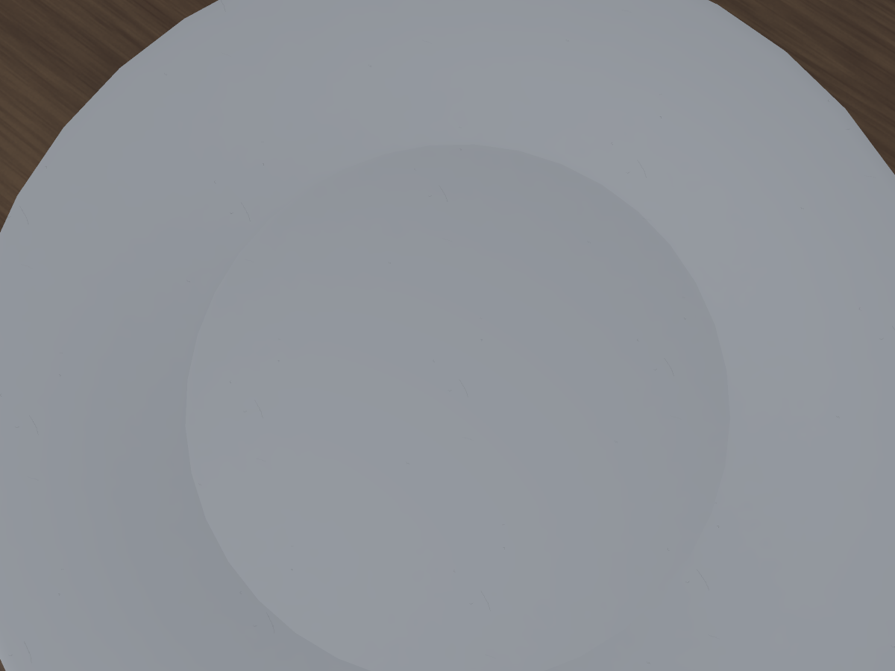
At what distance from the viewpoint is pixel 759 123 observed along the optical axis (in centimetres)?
23.0

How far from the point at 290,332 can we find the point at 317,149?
0.048 metres

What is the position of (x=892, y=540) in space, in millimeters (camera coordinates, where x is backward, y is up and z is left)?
(-208, -46, -99)

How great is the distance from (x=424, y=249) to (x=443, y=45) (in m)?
0.053

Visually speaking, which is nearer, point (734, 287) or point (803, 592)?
point (803, 592)

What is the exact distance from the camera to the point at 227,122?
238 mm

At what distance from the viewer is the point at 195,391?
0.232m

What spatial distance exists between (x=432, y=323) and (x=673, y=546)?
79 millimetres

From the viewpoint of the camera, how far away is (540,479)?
226mm

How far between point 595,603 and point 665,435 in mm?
43

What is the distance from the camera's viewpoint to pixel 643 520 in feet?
0.731

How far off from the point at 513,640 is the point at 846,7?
188 mm

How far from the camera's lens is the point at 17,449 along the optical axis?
0.218 meters

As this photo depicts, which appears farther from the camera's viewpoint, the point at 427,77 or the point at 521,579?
the point at 427,77

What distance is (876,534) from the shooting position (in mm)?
210

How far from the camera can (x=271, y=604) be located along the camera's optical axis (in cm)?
22.1

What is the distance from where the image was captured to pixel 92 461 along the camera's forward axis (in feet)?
0.730

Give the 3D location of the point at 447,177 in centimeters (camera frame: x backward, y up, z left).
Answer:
(-24.2, 4.1, 0.0)

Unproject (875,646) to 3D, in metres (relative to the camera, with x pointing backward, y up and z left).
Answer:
(-0.203, -0.068, -0.093)

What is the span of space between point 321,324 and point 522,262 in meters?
0.053
